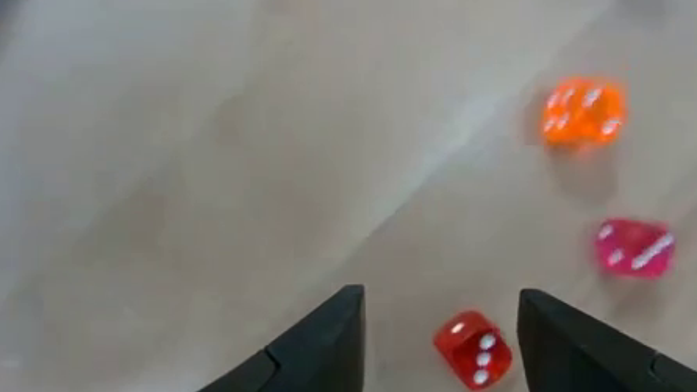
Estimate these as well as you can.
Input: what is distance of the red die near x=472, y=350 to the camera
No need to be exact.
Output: approximately 117 mm
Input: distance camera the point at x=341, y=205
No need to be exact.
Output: approximately 121 mm
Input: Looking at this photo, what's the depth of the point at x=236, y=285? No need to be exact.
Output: approximately 118 mm
